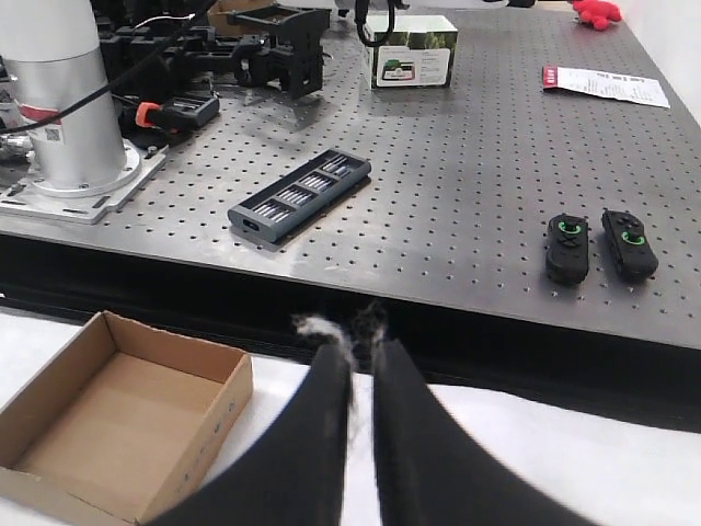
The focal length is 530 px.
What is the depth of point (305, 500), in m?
0.063
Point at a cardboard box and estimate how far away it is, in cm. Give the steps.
Position in the image: (115, 432)
Opposite edges: (16, 397), (216, 454)
Size in the image = sqrt((216 - 16)**2 + (454 - 397)**2) = 208 px
Physical size ~ 16.0 cm
Depth = focal length * physical size / size in the image = 530 * 16.0 / 208 = 40.8 cm
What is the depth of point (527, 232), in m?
0.608
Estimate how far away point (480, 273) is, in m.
0.548
